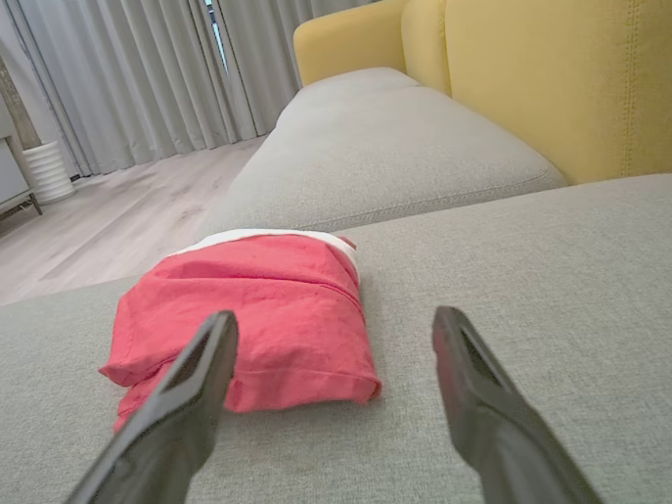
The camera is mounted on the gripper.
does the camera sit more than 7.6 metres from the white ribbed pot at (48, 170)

No

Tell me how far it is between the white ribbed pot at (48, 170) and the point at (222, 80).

1.41 metres

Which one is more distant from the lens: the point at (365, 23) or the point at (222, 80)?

The point at (222, 80)

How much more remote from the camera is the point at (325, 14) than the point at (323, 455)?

3.32 metres

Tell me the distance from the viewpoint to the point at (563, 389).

0.23 metres

